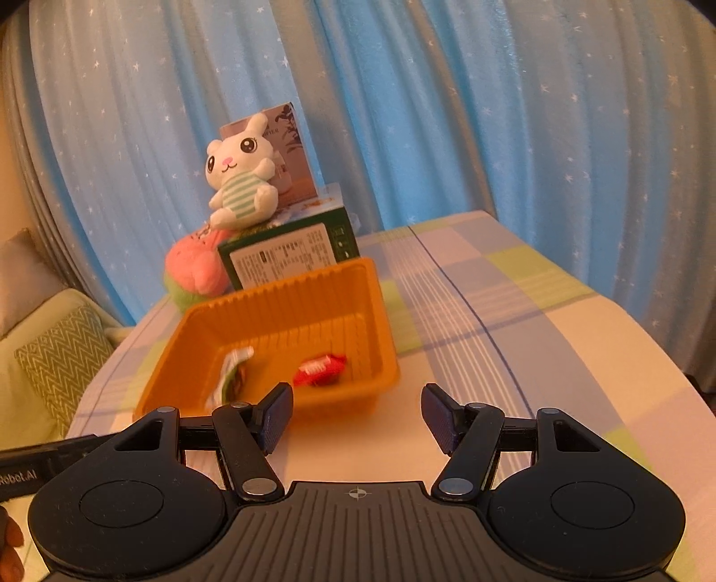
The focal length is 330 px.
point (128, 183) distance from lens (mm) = 883
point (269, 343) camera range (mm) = 437
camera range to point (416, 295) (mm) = 456
